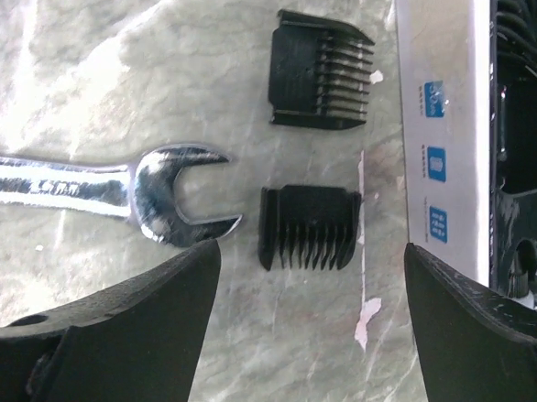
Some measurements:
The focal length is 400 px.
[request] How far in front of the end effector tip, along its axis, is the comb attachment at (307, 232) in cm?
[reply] ~3.0 cm
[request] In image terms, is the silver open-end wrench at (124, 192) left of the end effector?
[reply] yep
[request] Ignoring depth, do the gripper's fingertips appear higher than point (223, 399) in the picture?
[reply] yep
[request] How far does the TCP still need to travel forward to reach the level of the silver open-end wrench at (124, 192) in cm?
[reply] ~2.7 cm
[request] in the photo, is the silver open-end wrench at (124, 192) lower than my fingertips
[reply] nope
